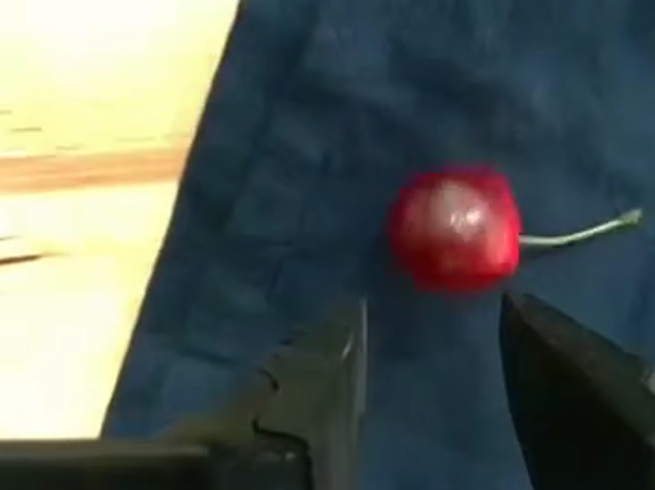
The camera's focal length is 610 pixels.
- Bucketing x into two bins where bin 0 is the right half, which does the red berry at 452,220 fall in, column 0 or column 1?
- column 0
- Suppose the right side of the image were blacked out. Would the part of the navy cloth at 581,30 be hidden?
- yes
